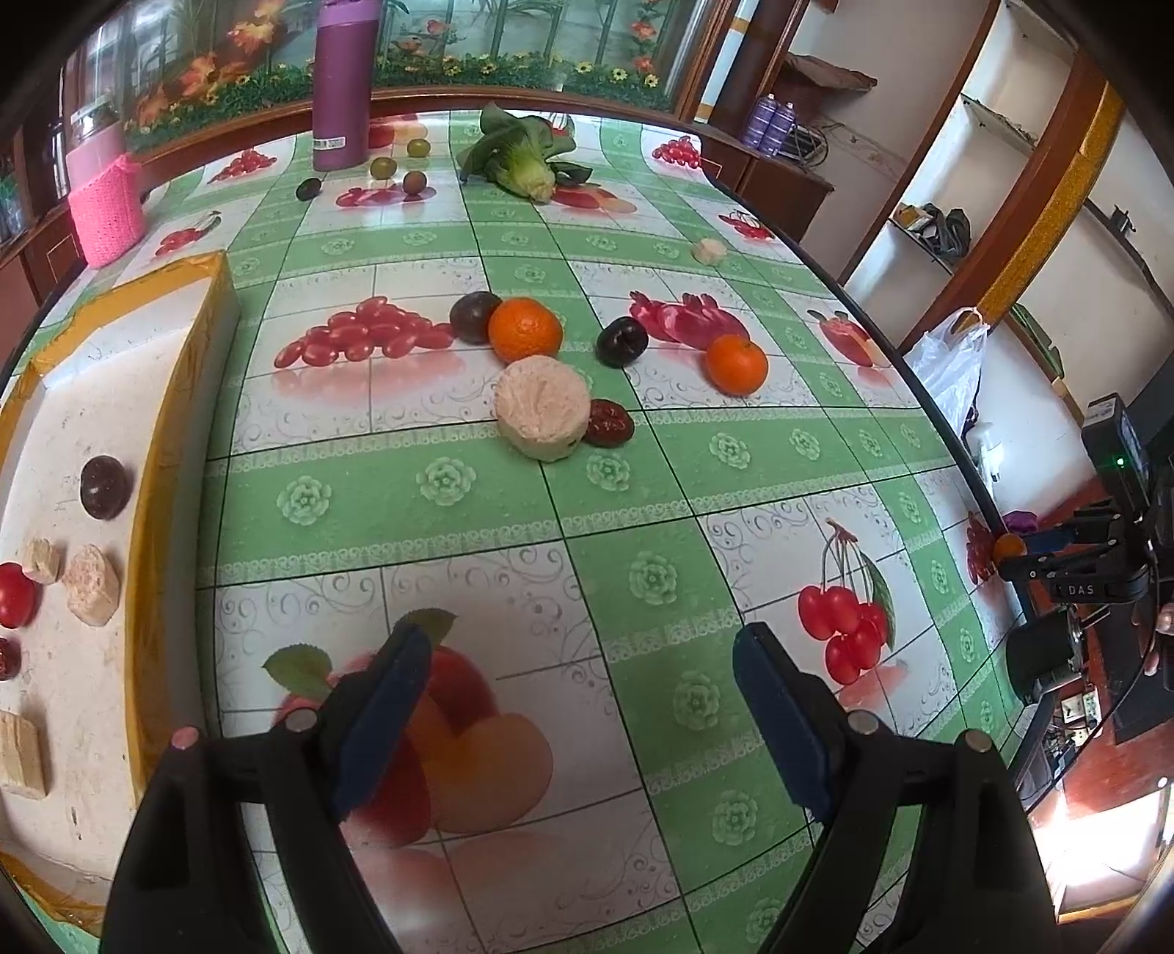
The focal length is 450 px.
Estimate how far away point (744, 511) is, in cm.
19.3
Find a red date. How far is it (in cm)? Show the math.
Position in the image: (608, 424)
Edge pixels: (605, 447), (616, 402)
Apparent size = sqrt((616 - 605)^2 + (447 - 402)^2) = 46 px
Real size: about 2.0 cm
Depth = focal length * real size / apparent size = 450 * 2.0 / 46 = 19.6 cm
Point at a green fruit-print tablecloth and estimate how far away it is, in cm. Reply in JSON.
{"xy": [439, 529], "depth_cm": 15.7}
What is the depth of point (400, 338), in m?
0.20
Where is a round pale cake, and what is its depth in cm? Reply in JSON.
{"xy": [541, 408], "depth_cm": 15.6}
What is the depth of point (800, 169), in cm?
106.7
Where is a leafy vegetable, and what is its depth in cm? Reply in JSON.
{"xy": [521, 158], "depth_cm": 29.6}
